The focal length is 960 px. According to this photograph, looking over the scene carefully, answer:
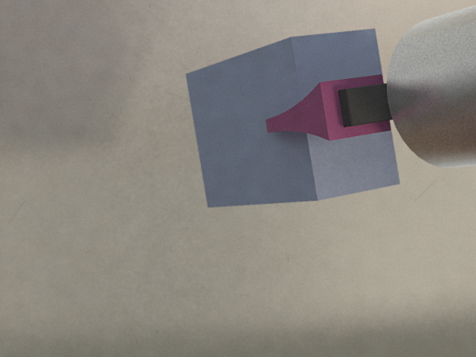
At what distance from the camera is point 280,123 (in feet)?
1.45

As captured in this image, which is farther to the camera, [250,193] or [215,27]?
[215,27]

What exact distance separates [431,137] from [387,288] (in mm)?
474

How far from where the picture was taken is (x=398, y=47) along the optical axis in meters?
0.39

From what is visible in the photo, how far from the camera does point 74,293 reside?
786 millimetres

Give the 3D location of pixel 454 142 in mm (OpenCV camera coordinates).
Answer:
(83, -14, 366)

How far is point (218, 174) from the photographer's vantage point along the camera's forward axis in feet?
1.73

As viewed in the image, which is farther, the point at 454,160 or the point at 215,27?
the point at 215,27

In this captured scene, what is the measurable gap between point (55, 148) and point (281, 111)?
275 mm

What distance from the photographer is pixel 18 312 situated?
79.2cm

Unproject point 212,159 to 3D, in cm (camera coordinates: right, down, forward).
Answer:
(-1.4, -1.1, 53.1)

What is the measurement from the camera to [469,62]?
345mm

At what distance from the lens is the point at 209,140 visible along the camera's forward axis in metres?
0.53

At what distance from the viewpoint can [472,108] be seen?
34.7cm

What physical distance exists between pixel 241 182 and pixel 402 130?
14.1 cm

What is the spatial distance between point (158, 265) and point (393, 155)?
1.145ft

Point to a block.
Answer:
(281, 155)

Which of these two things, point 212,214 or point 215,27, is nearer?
point 215,27
